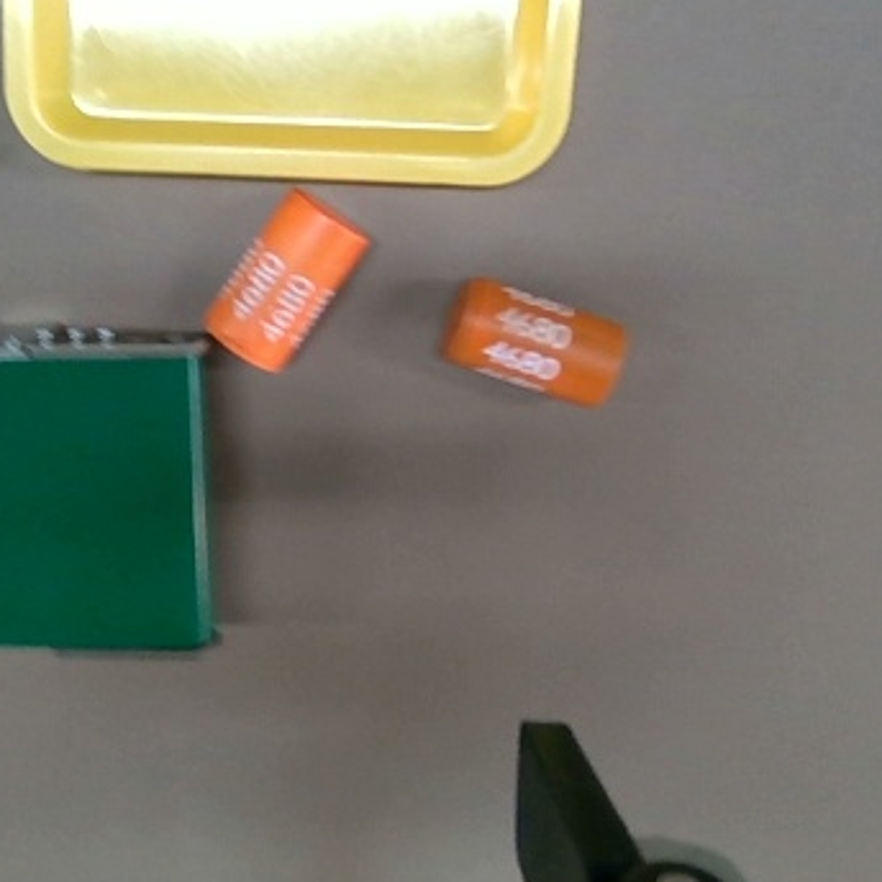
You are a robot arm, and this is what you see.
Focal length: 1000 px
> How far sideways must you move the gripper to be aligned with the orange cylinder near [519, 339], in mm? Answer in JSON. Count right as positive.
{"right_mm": 119}
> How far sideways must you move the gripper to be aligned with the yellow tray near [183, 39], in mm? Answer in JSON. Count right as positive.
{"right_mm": -44}
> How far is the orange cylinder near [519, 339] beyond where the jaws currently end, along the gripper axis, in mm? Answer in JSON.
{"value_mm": 321}
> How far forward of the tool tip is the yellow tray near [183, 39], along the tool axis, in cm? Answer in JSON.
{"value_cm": 34.6}
